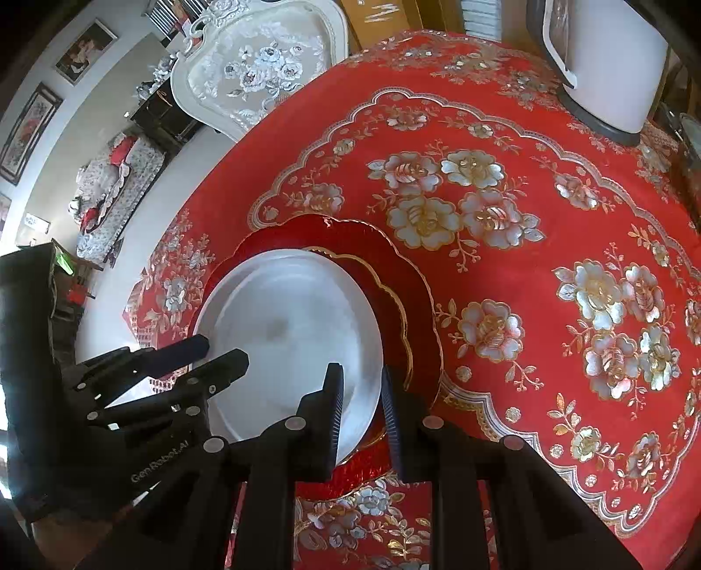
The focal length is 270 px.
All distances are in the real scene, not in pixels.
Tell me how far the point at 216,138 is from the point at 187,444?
275.4 centimetres

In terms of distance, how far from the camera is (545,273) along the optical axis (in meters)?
0.17

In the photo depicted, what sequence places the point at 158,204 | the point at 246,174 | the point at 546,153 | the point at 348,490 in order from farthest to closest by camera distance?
the point at 158,204, the point at 246,174, the point at 546,153, the point at 348,490

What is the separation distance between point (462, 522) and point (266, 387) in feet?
0.51

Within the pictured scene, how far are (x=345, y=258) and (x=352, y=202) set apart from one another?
0.289ft

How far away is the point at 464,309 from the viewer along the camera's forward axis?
186 millimetres

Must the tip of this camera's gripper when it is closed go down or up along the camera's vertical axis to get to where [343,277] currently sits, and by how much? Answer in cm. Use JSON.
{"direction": "up", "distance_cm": 5.0}

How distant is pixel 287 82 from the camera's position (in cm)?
54.0

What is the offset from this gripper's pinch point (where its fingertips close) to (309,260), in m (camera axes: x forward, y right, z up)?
(0.033, -0.030, 0.061)

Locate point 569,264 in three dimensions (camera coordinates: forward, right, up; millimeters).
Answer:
(166, 170, 30)

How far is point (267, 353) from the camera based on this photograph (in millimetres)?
175

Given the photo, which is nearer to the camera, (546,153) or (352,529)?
(352,529)

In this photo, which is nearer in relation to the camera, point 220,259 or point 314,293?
point 314,293

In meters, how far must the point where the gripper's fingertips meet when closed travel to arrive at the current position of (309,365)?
0.05

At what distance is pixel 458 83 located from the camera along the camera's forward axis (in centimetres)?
25.9

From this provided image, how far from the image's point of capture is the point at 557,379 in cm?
14.9

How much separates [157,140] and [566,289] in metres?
3.45

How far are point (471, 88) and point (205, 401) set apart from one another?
1.391 feet

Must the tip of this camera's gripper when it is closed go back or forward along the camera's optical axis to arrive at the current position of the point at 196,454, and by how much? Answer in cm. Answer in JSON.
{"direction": "back", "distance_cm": 7.1}

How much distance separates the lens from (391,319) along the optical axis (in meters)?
0.17

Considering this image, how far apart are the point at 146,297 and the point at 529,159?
0.53 m

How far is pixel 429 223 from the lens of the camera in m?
0.21

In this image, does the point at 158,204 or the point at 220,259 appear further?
the point at 158,204

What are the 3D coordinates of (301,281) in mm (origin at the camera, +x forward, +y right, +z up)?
(167, -35, 12)

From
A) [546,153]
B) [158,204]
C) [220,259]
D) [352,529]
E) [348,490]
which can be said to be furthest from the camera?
[158,204]

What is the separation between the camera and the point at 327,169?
26.8 cm

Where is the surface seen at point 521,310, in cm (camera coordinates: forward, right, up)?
(17.2, 12.1, -0.6)
